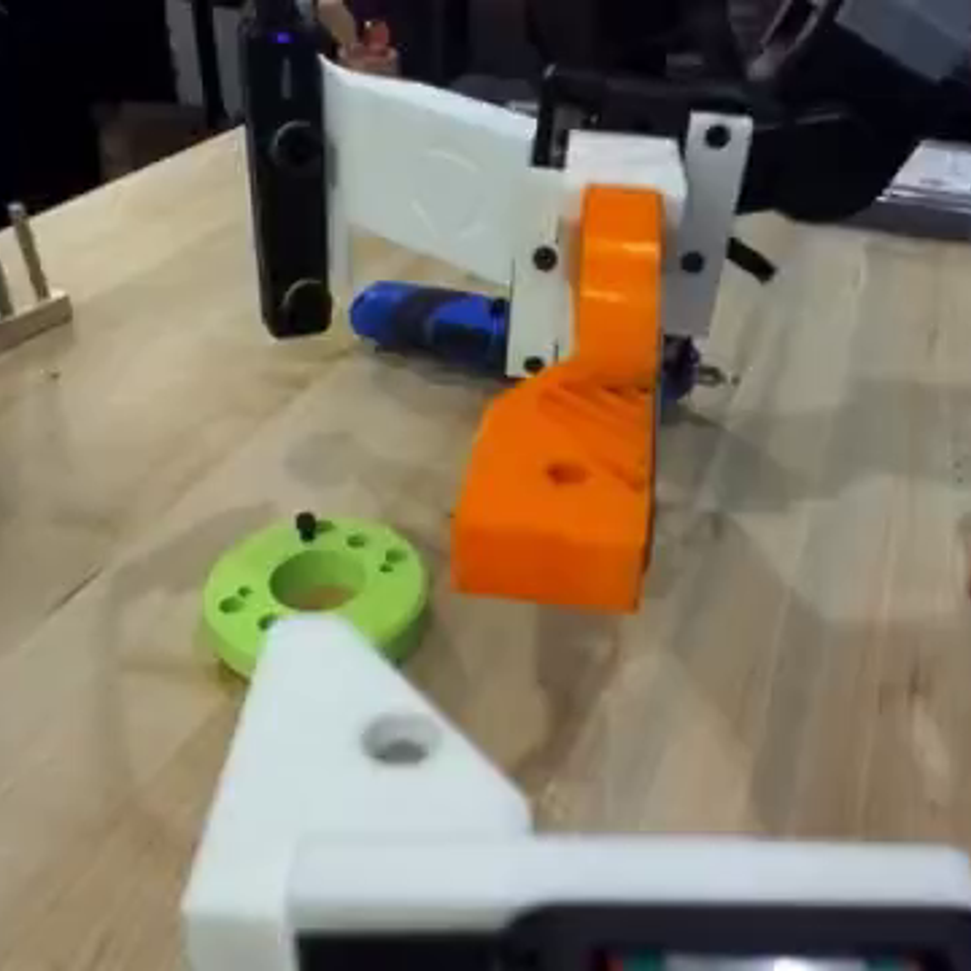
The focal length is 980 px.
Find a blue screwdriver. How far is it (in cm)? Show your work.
Position in the image: (432, 322)
Opposite edges: (425, 355), (436, 285)
Apparent size = sqrt((436 - 425)^2 + (355 - 285)^2) = 71 px
Actual size: about 4.1 cm
Depth = focal length * actual size / apparent size = 980 * 4.1 / 71 = 56.6 cm
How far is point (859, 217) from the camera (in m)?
0.800
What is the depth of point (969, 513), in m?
0.489
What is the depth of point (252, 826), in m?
0.123
